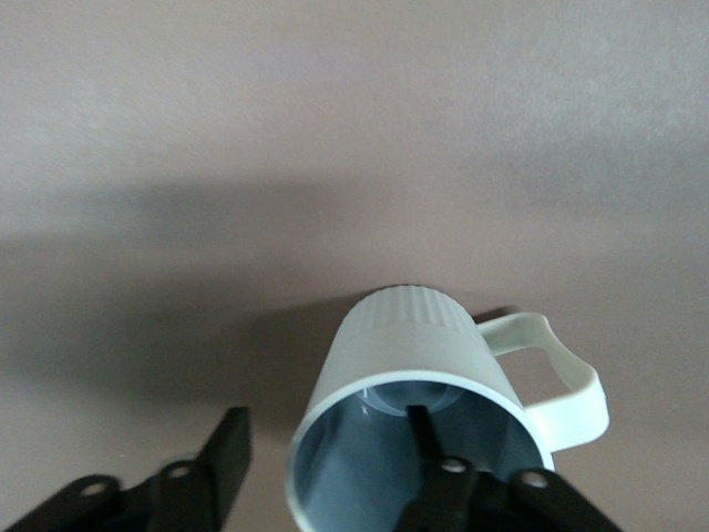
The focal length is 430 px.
1. Estimate the camera's range to the beige cup at <410, 355>. [m] Number only.
0.141
2. How far away from the viewer does the spot at <610, 395> sit? [m] Number only.
0.224
3. Determine whether the spot at <339, 17> is positioned farther from the camera than the spot at <55, 258>.
no
4. Distance of the spot at <18, 274> from the lens? [m] Number only.
0.234
5. Is it the spot at <20, 331> or the spot at <516, 415> that's farther from the camera?
spot at <20, 331>
6. How far into the scene is the spot at <381, 463>, counting from the camera? [m] Number only.
0.182
